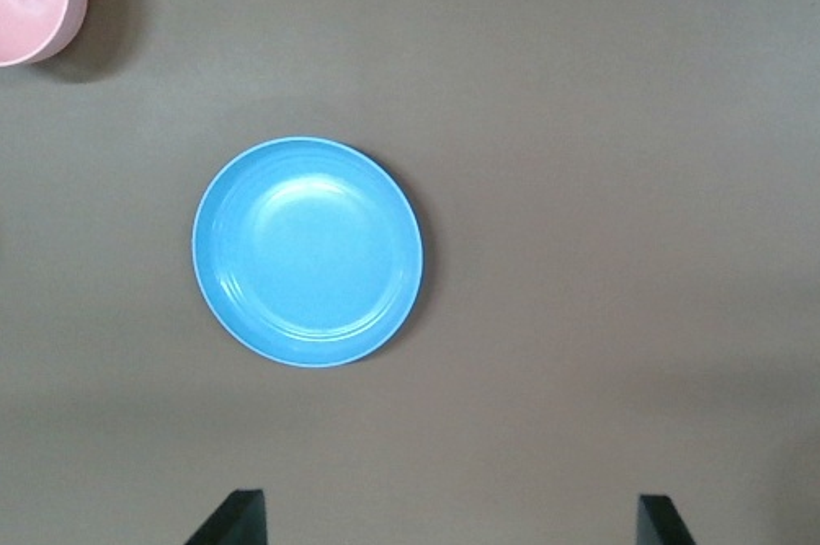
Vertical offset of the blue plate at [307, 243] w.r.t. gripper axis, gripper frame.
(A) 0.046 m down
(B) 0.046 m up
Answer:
(B)
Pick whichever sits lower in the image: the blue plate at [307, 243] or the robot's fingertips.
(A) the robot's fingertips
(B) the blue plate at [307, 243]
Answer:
(A)
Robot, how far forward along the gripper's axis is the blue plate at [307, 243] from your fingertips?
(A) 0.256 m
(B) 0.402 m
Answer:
(B)
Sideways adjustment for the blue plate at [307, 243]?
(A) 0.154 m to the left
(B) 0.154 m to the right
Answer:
(A)
